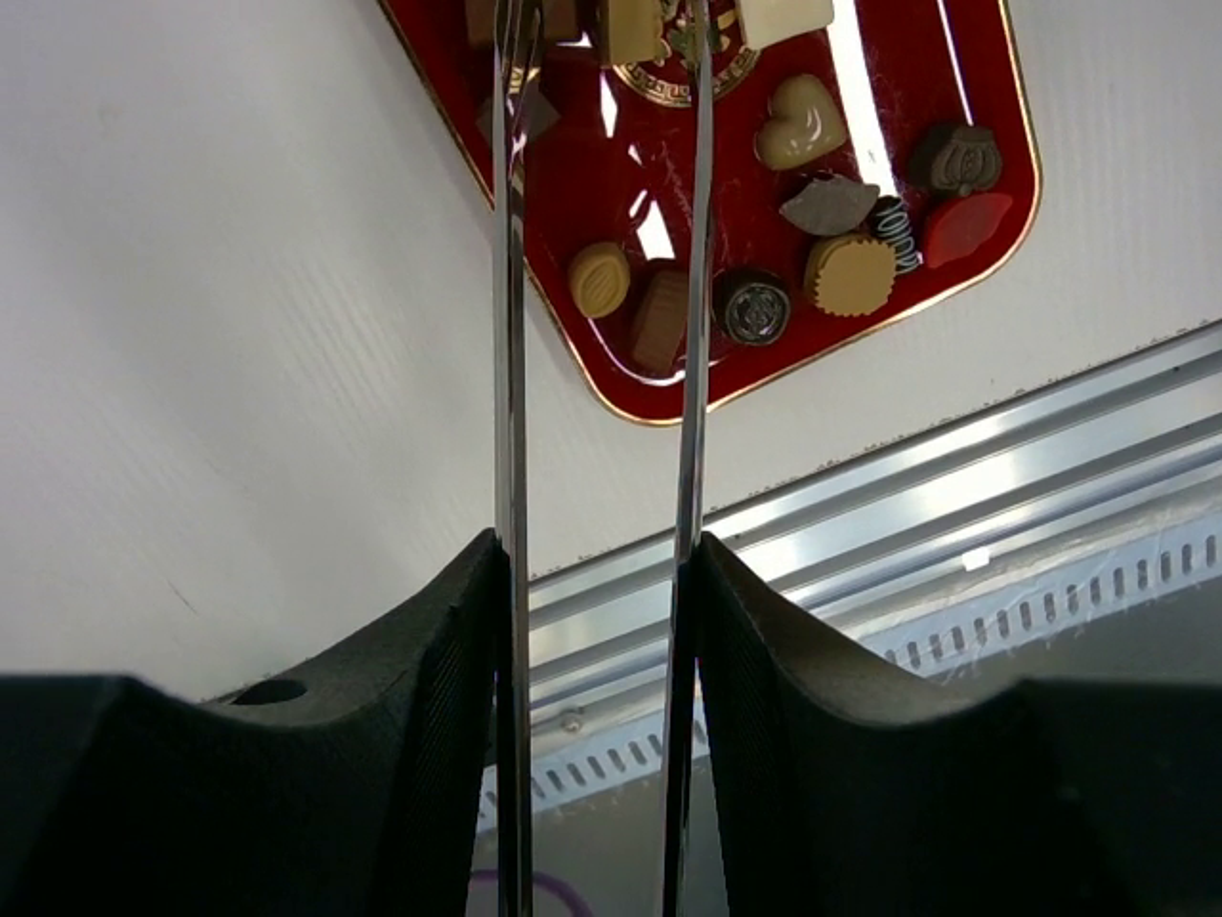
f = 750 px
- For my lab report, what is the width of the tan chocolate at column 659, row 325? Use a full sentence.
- To fit around the tan chocolate at column 659, row 325, the fingers should spread 0.6 inches.
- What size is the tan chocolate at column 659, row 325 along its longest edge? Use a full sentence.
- In real life, the tan chocolate at column 659, row 325 is about 1.4 inches long.
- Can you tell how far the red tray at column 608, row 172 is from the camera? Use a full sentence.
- From the look of it, the red tray at column 608, row 172 is 9.9 inches from the camera.
